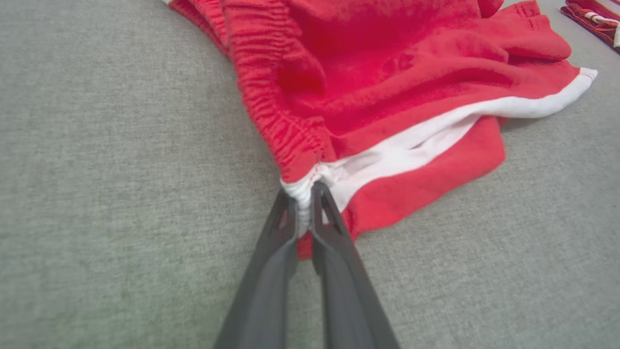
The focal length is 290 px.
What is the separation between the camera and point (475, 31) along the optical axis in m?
0.166

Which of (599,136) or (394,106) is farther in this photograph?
(599,136)

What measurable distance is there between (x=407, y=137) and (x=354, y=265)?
0.077 m

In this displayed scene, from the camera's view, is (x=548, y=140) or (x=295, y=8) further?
(x=548, y=140)

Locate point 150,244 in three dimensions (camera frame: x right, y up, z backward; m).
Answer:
(-0.056, -0.024, -0.099)

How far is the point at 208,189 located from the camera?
0.113 meters

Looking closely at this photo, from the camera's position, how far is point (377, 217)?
11.5 cm

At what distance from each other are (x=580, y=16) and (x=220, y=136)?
1.626 feet

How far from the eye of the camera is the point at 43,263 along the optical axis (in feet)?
0.292

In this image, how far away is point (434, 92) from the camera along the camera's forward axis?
143 millimetres

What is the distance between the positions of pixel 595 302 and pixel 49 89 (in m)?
0.273

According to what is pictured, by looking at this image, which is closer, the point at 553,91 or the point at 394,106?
the point at 394,106

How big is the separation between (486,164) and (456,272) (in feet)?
0.183

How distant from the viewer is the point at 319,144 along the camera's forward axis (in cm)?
11.1

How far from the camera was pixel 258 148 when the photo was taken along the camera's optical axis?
0.418 feet

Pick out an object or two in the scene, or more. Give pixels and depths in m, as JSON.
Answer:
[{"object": "garment", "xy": [394, 87], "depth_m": 0.134}]

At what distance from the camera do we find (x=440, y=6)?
15.3cm

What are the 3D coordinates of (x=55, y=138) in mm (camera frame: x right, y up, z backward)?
(-101, 14, -110)
